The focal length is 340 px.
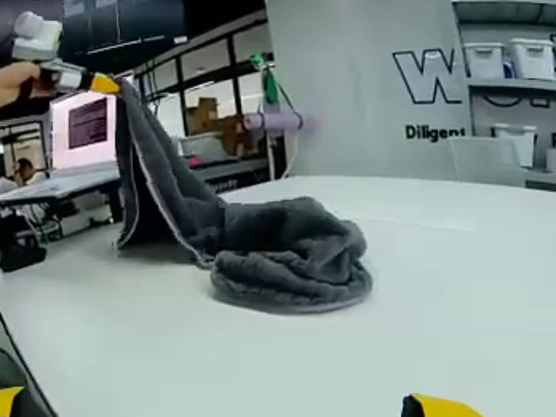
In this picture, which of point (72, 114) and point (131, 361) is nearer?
point (131, 361)

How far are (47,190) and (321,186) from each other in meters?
0.801

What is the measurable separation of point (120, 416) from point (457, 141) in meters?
1.711

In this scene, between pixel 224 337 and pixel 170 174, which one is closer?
pixel 224 337

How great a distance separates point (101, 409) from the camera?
17.7 cm

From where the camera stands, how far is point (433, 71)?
7.554ft

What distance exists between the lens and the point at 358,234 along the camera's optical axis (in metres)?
0.368

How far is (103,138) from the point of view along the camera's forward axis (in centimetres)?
75.5

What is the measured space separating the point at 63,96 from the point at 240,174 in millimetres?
1995

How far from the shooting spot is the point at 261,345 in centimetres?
26.1

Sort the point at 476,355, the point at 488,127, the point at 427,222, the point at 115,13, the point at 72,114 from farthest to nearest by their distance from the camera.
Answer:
the point at 488,127 → the point at 72,114 → the point at 115,13 → the point at 427,222 → the point at 476,355

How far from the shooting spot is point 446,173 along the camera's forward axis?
243.9cm

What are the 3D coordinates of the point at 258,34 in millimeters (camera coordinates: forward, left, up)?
(3552, 157, 2023)

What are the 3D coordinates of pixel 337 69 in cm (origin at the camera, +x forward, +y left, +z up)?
(271.3, -54.8, 119.0)

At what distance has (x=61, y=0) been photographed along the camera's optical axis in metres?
0.626

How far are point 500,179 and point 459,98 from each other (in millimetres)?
1160

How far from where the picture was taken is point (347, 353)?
24.2 centimetres
